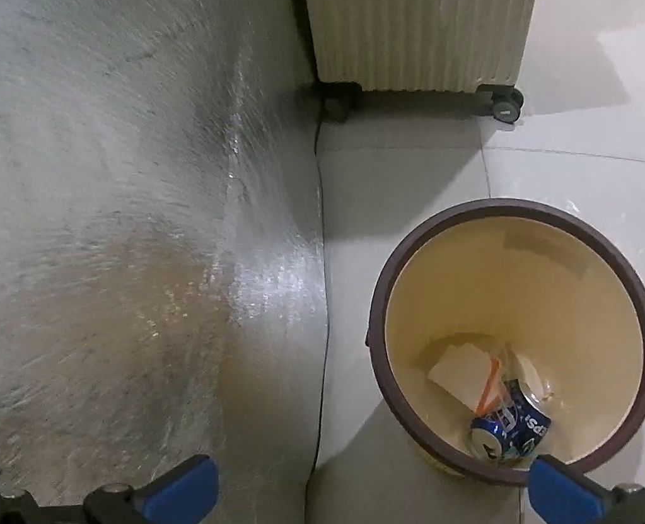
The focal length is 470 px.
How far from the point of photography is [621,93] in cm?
79.5

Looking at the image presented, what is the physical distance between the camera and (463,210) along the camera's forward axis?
0.381 metres

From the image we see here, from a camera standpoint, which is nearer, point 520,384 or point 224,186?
point 224,186

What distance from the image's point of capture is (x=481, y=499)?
48.3 cm

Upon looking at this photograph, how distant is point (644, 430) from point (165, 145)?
628mm

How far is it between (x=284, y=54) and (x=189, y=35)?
0.294m

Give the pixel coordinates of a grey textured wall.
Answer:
(27, 174)

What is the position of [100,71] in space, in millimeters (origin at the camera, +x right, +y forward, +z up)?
(-90, 166, 81)

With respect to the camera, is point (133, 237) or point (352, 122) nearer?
point (133, 237)

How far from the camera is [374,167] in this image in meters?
0.743

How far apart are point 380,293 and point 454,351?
0.251 metres

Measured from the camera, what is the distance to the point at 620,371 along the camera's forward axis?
13.58 inches

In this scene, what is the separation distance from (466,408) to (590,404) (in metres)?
0.166

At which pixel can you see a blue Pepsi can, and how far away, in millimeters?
(512, 429), 468 millimeters

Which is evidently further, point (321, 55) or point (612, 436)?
point (321, 55)

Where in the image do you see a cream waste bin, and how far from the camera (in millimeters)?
(613, 331), 365 millimeters

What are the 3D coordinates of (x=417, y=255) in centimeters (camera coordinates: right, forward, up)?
(7.7, 38.0, 0.6)

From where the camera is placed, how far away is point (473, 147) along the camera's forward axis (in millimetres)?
743

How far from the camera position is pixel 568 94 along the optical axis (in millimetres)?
797

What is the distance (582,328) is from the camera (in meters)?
0.420
